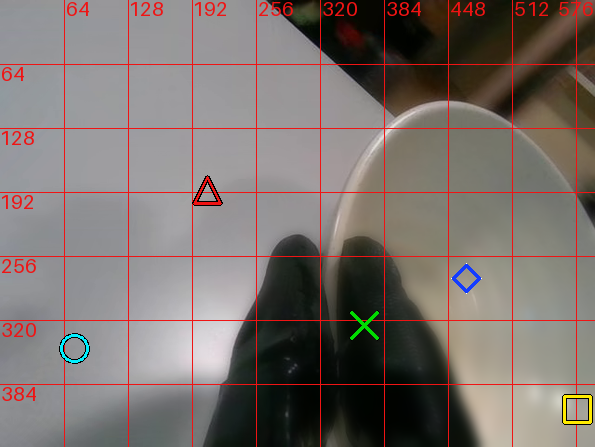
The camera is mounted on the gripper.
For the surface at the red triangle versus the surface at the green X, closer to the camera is the surface at the green X.
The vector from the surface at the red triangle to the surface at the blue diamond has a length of 6.3 inches.
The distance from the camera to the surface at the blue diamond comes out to 6.8 inches.
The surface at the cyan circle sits 6.1 inches from the camera.
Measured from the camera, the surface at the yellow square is 5.9 inches away.
